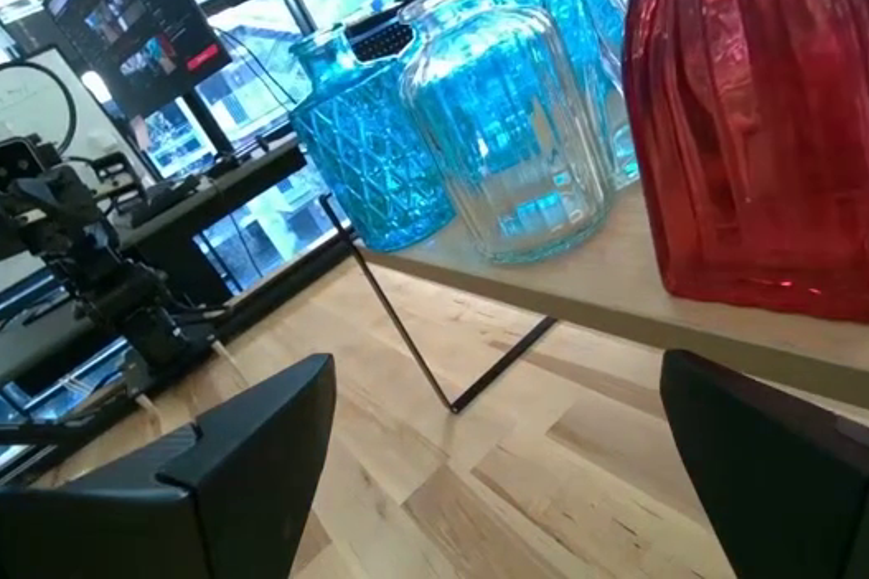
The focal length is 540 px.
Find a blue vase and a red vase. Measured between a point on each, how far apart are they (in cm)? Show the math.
Blue vase: at (356, 131), depth ≈ 25.6 cm
Red vase: at (770, 94), depth ≈ 10.4 cm
Offset in the image plane ≈ 11.3 cm
Depth offset = 25.6 − 10.4 = 15.2 cm
Straight-line distance = √(offset in the image plane² + depth offset²) = √(11.3² + 15.2²) = 18.9 cm
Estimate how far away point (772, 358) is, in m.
0.120
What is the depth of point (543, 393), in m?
0.360
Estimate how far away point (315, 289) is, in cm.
73.9
